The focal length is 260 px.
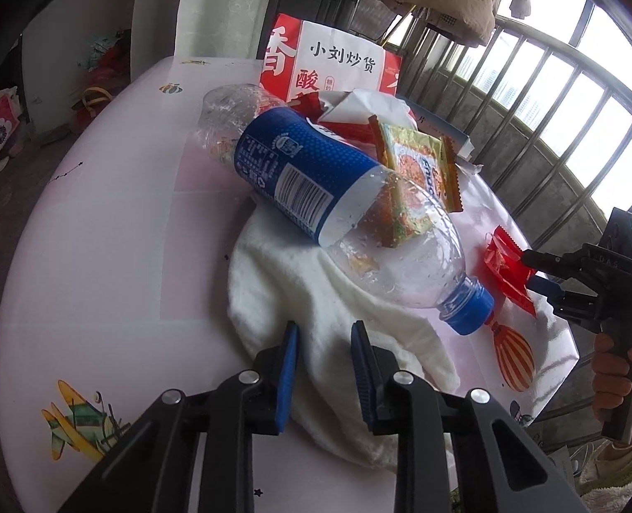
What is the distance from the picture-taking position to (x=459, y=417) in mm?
59

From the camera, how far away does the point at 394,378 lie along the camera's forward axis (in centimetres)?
7.4

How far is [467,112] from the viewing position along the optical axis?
3.068 feet

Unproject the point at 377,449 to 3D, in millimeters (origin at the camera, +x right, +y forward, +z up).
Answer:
(28, 91, -89)

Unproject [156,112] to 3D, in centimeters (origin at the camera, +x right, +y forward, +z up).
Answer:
(-19.6, 23.0, 18.0)

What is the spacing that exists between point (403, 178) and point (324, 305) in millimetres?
80

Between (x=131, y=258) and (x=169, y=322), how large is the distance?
0.051m

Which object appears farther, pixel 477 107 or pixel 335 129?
pixel 477 107

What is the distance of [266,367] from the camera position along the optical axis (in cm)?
8.5

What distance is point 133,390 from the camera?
0.088 meters

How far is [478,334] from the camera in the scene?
163 millimetres

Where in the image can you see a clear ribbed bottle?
[353, 222]

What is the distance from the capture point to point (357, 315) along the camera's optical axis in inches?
5.29

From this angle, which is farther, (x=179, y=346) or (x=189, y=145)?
(x=189, y=145)

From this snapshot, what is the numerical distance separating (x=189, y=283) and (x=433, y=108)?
1.505m

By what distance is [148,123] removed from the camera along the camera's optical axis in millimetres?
212

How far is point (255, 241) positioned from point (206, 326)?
0.176 feet
